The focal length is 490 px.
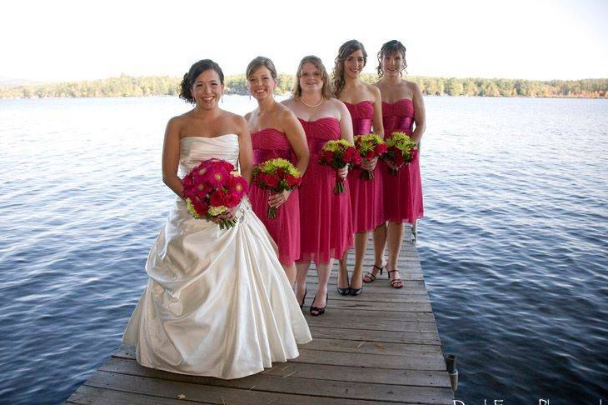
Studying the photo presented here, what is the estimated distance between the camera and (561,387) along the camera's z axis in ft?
20.7

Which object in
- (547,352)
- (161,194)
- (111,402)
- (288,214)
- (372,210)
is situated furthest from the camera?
(161,194)

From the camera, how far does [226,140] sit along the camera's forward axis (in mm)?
4086

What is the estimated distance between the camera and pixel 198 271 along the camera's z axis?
3.85 m

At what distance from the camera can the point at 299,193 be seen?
484 centimetres

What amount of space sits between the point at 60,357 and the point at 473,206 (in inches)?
517

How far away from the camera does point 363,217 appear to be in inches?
210

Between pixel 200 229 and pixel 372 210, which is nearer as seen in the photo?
pixel 200 229

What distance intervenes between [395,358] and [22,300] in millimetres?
7235

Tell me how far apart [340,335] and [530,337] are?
4.45 m

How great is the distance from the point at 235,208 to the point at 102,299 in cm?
586

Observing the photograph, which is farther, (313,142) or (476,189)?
(476,189)

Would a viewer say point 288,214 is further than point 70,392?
No

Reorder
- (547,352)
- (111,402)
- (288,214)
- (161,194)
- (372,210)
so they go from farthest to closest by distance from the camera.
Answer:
1. (161,194)
2. (547,352)
3. (372,210)
4. (288,214)
5. (111,402)

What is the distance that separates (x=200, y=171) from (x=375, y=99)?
2420mm

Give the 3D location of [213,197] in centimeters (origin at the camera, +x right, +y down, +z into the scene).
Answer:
(-67, -4, 361)

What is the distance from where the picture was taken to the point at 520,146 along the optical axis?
32684 mm

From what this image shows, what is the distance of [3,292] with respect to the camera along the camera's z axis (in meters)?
8.80

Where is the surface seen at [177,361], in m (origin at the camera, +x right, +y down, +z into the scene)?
(-1.01, 1.26, 3.85)

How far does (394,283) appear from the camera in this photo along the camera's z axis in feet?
18.9

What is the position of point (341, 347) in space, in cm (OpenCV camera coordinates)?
(33, 130, 434)

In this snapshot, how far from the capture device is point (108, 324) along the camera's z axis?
25.7ft

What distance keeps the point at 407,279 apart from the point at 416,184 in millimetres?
1199
